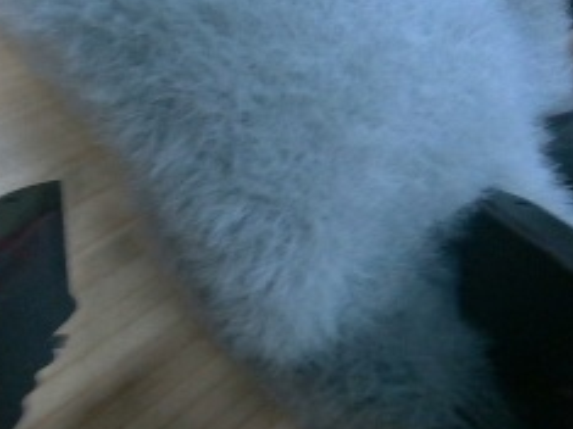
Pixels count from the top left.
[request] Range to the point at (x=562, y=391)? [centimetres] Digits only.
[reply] 7.8
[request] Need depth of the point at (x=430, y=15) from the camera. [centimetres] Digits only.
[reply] 11.4
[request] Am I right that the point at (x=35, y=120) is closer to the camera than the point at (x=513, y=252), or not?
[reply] no
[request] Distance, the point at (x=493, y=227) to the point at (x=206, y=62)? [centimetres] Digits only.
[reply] 5.7
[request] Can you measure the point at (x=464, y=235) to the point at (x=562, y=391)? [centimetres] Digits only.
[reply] 2.8
